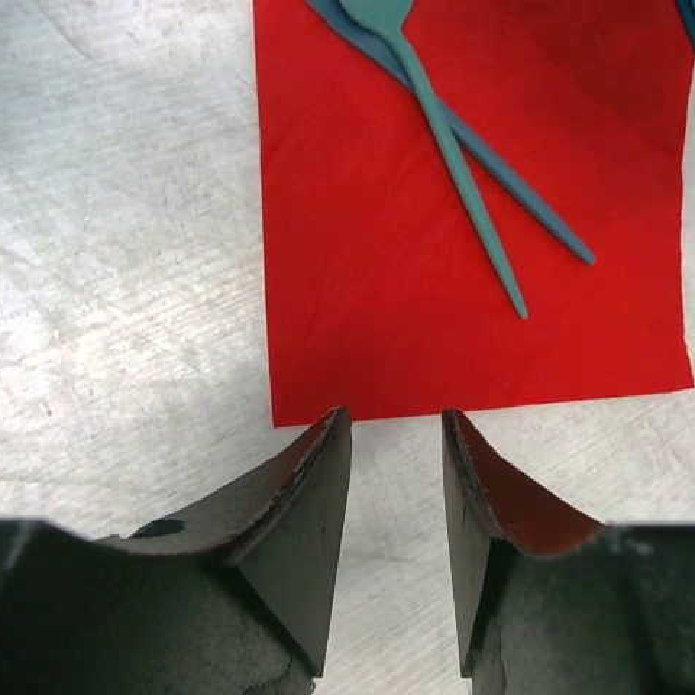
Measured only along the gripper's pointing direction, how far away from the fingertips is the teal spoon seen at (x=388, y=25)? That'd be 17.4 cm.
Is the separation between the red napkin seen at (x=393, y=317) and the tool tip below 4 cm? No
